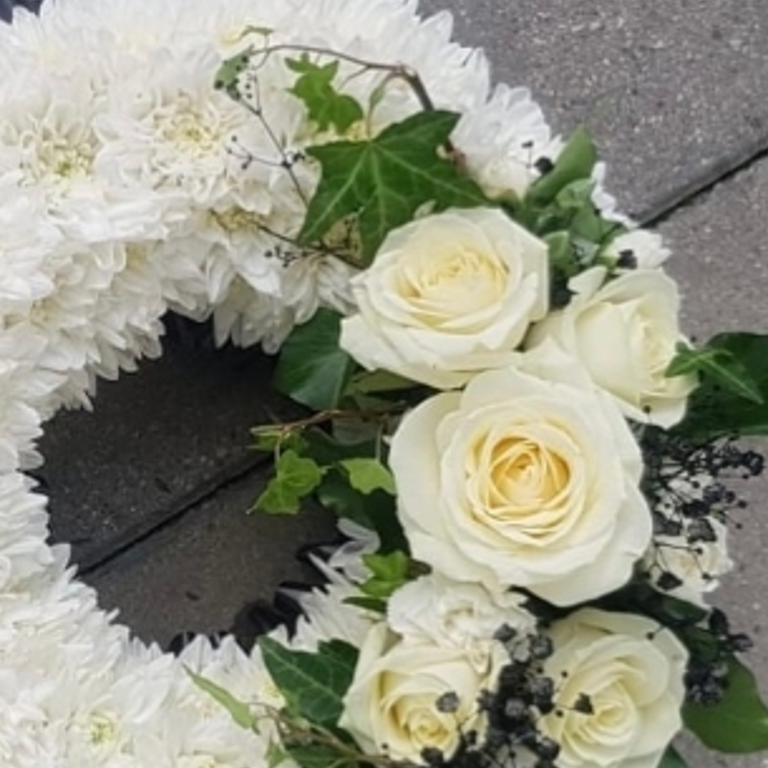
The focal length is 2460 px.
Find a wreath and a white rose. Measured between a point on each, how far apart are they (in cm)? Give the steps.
Wreath: pixel (411, 441), depth ≈ 82.2 cm
White rose: pixel (525, 482), depth ≈ 80.0 cm
Offset in the image plane ≈ 3.8 cm
Depth offset = 82.2 - 80.0 = 2.2 cm
Straight-line distance = √(offset in the image plane² + depth offset²) = √(3.8² + 2.2²) = 4.4 cm
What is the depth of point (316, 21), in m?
0.879
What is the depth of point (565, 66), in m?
1.047
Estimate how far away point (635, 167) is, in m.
1.048
